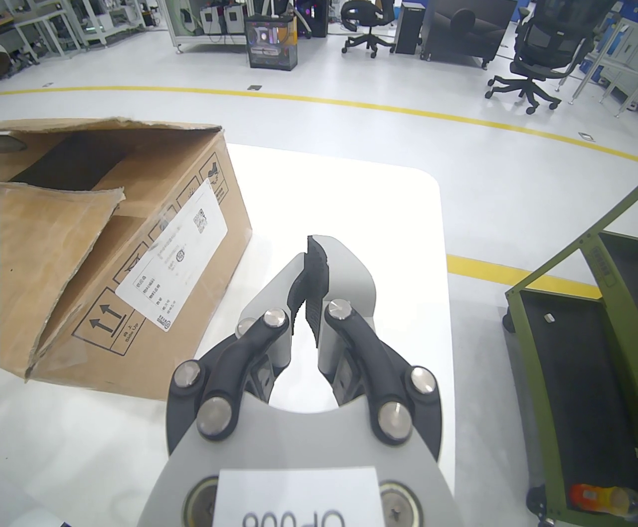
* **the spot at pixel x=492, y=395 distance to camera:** 28 in
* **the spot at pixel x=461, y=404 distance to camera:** 28 in
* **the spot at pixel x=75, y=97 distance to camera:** 79 in
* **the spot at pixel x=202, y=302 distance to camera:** 10 in
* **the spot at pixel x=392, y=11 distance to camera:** 97 in
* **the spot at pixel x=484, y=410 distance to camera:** 27 in
